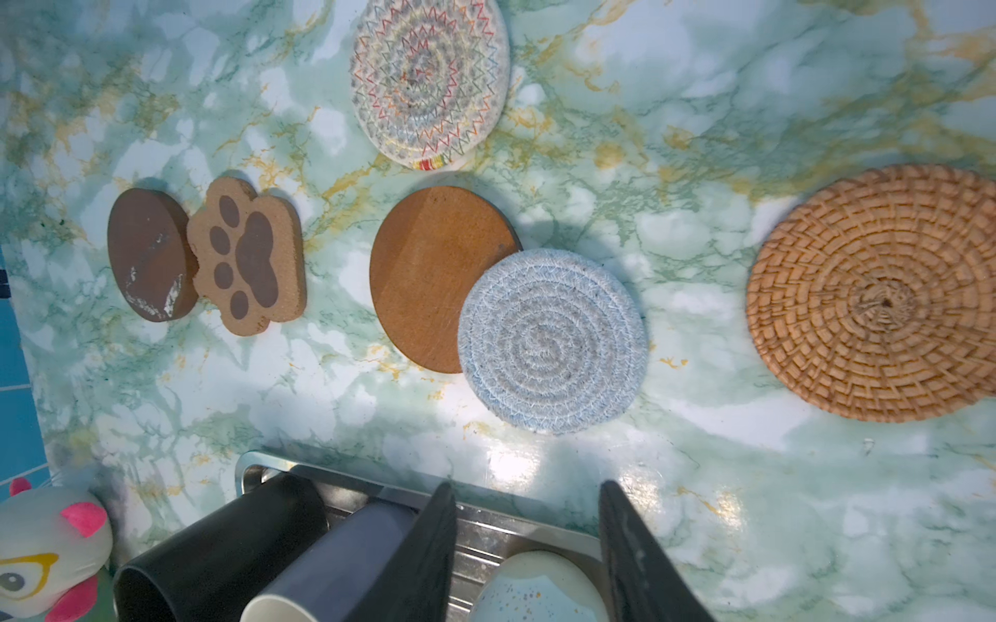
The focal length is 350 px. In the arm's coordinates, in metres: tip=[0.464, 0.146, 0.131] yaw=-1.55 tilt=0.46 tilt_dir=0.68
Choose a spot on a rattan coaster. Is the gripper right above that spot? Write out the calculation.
Rattan coaster: pixel (873, 320)
Where the gripper would land: (573, 379)
Gap right in the picture ≈ 0.134 m
Gap up in the picture ≈ 0.038 m
Picture right, in the arm's axes = (cos(yaw), sin(yaw)) = (cos(-1.55), sin(-1.55)) = (0.021, -1.000)
Picture up, in the arm's axes = (-sin(yaw), cos(yaw)) = (1.000, 0.021)
Move = gap right * picture right + gap up * picture up = 0.134 * (0.021, -1.000) + 0.038 * (1.000, 0.021) = (0.041, -0.133) m
Goal = tip + move = (0.464, 0.146) + (0.041, -0.133) = (0.505, 0.013) m
Length of the move = sqrt(0.041^2 + (-0.133)^2) = 0.139 m
Lined up (within 0.02 m)? 0.139 >= 0.02, so no
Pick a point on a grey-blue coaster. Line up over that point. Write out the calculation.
Grey-blue coaster: pixel (551, 338)
Where the gripper would land: (573, 379)
Gap right in the picture ≈ -0.013 m
Gap up in the picture ≈ 0.022 m
Picture right, in the arm's axes = (cos(yaw), sin(yaw)) = (cos(-1.55), sin(-1.55)) = (0.021, -1.000)
Picture up, in the arm's axes = (-sin(yaw), cos(yaw)) = (1.000, 0.021)
Move = gap right * picture right + gap up * picture up = -0.013 * (0.021, -1.000) + 0.022 * (1.000, 0.021) = (0.022, 0.013) m
Goal = tip + move = (0.464, 0.146) + (0.022, 0.013) = (0.486, 0.159) m
Length of the move = sqrt(0.022^2 + 0.013^2) = 0.026 m
Lined up already (within 0.02 m)? 0.026 >= 0.02, so no
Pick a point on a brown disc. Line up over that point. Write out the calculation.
Brown disc: pixel (444, 236)
Where the gripper would land: (573, 379)
Gap right in the picture ≈ -0.079 m
Gap up in the picture ≈ 0.077 m
Picture right, in the arm's axes = (cos(yaw), sin(yaw)) = (cos(-1.55), sin(-1.55)) = (0.021, -1.000)
Picture up, in the arm's axes = (-sin(yaw), cos(yaw)) = (1.000, 0.021)
Move = gap right * picture right + gap up * picture up = -0.079 * (0.021, -1.000) + 0.077 * (1.000, 0.021) = (0.075, 0.081) m
Goal = tip + move = (0.464, 0.146) + (0.075, 0.081) = (0.539, 0.227) m
Length of the move = sqrt(0.075^2 + 0.081^2) = 0.110 m
Lined up already (within 0.02 m)? 0.110 >= 0.02, so no
